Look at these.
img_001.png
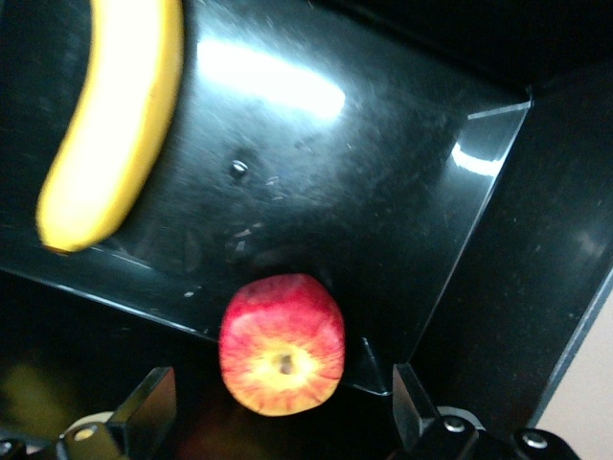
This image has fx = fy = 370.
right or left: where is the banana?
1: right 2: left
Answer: 2
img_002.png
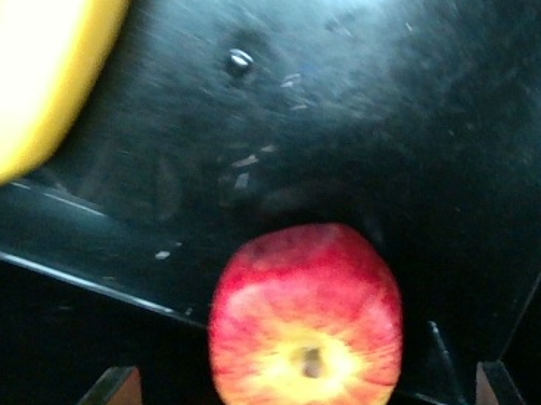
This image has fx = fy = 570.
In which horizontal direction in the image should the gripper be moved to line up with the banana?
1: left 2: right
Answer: 1
